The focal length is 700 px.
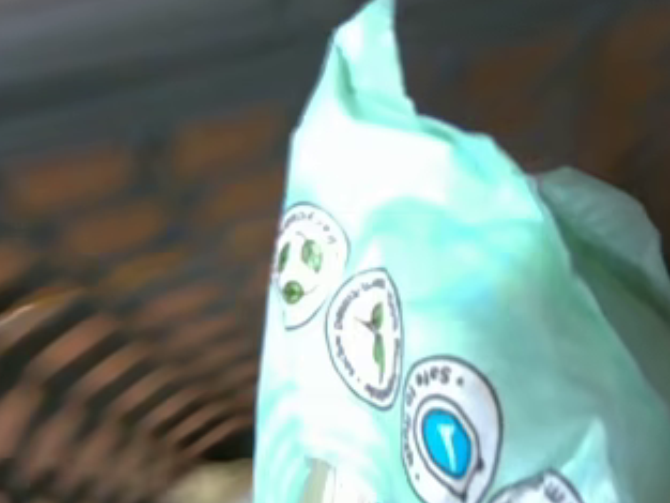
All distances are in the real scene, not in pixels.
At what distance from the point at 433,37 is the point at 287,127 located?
42mm

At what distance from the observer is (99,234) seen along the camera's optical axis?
0.200 meters

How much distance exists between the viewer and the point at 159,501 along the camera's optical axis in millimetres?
323

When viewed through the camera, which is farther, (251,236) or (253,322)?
(253,322)

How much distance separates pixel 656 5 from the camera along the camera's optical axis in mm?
170

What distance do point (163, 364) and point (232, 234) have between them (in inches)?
3.27

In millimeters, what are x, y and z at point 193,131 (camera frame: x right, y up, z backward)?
(-33, 28, -176)

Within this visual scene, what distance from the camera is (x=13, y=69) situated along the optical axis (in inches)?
6.07

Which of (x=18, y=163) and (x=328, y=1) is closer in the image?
(x=328, y=1)

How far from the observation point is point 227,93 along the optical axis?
0.550ft

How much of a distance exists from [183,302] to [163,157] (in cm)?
7.1

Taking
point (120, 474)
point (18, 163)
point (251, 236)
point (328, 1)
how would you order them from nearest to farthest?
point (328, 1) < point (18, 163) < point (251, 236) < point (120, 474)

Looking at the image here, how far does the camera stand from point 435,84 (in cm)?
17.8

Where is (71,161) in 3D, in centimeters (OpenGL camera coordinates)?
(-6.1, 2.1, -17.6)

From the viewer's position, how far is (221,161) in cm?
18.6

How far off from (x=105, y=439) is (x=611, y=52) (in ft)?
0.755

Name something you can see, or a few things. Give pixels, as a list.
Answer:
- pale green bag (442, 317)

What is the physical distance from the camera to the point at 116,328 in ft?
0.791
